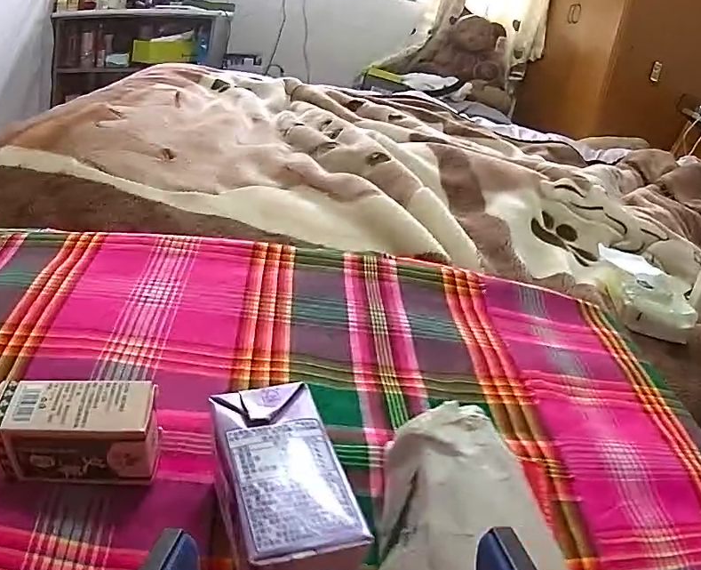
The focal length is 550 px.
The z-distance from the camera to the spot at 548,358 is 14 inches.
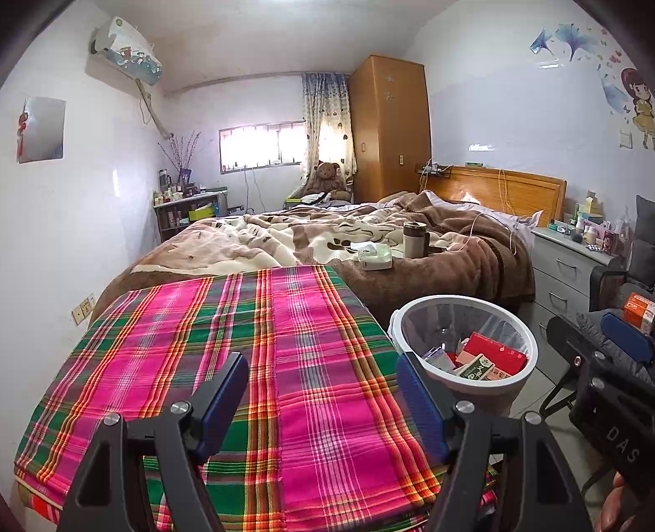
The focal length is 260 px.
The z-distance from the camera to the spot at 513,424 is 2 inches.
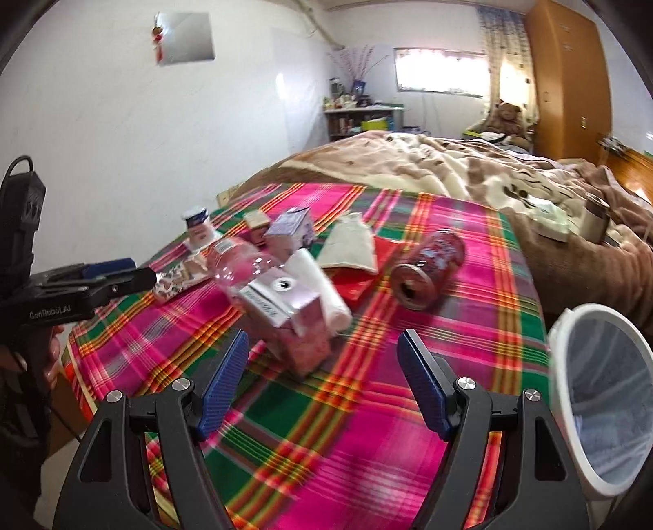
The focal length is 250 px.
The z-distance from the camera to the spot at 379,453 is 5 inches.
